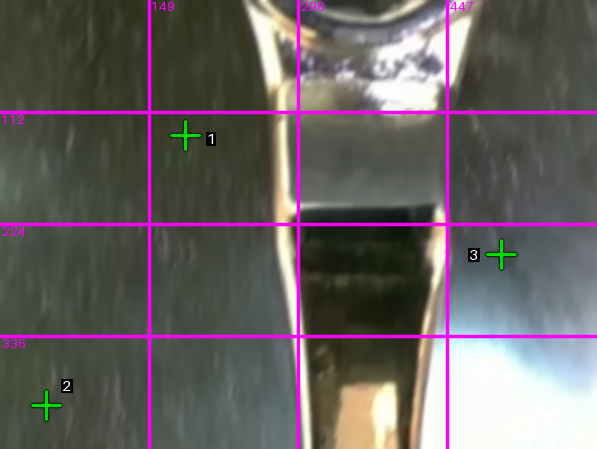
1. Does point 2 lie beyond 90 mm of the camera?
Yes
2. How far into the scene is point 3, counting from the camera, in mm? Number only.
198
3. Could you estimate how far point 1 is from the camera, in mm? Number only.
210
